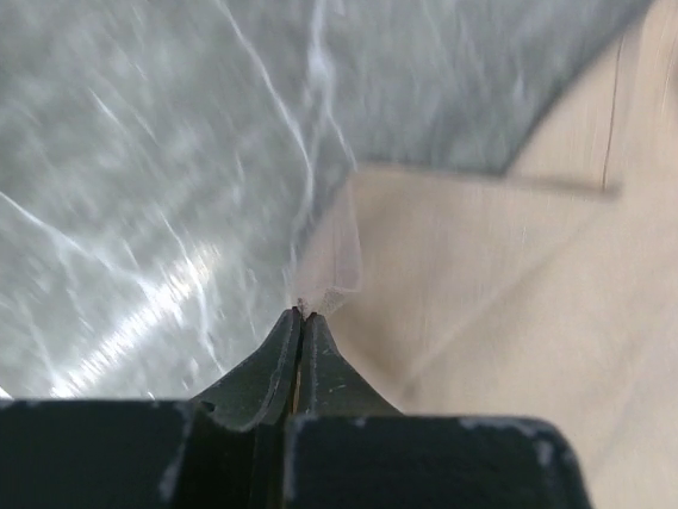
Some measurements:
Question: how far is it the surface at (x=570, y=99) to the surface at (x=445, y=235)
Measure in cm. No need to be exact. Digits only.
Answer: 10

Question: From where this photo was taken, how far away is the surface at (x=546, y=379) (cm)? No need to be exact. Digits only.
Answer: 26

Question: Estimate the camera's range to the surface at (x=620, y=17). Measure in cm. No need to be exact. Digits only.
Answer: 25

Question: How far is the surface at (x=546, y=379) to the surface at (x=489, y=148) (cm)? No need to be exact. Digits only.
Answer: 13

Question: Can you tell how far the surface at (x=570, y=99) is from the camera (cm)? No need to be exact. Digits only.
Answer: 25

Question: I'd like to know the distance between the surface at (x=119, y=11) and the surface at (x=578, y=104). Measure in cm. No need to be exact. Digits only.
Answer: 23

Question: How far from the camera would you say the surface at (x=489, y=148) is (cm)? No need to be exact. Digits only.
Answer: 25

